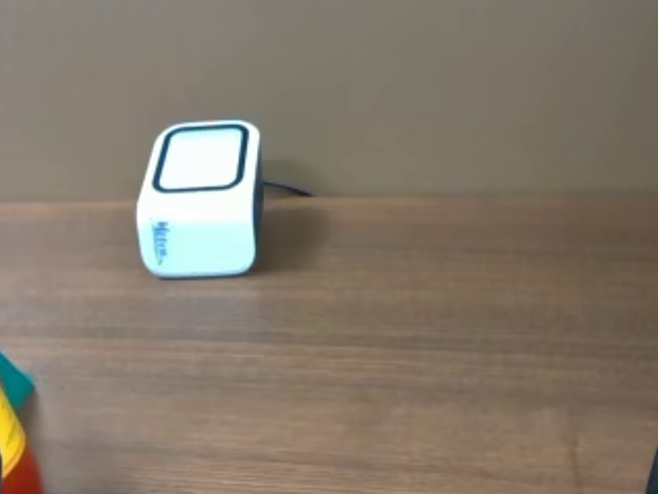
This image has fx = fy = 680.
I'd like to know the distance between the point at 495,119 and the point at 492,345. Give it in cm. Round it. 24 centimeters
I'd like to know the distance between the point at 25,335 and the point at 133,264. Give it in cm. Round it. 11 centimeters
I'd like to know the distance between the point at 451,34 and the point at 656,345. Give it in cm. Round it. 29 centimeters
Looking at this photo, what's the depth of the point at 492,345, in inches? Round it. 16 inches
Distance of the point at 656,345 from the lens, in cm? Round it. 41 centimeters
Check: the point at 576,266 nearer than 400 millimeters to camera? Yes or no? no
